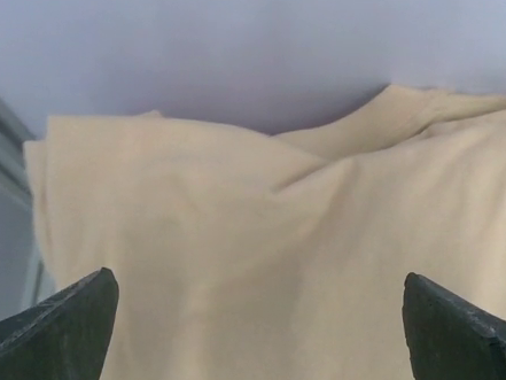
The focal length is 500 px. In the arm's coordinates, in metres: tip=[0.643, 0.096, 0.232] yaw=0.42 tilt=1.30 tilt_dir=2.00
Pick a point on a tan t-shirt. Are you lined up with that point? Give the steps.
Tan t-shirt: pixel (306, 245)
Spot straight below the gripper: (265, 342)
Offset right in the image ~ 0.021 m
Offset up in the image ~ 0.047 m
Image right, in the arm's axes = (cos(yaw), sin(yaw)) = (cos(0.42), sin(0.42)) = (0.913, 0.408)
Image up, in the arm's axes = (-sin(yaw), cos(yaw)) = (-0.408, 0.913)
Move = offset right * image right + offset up * image up = 0.021 * (0.913, 0.408) + 0.047 * (-0.408, 0.913) = (0.000, 0.051) m
Goal = tip + move = (0.643, 0.096) + (0.000, 0.051) = (0.643, 0.147) m
Distance to move = sqrt(0.000**2 + 0.051**2) = 0.051 m
Lined up (within 0.02 m)? 0.051 >= 0.02, so no
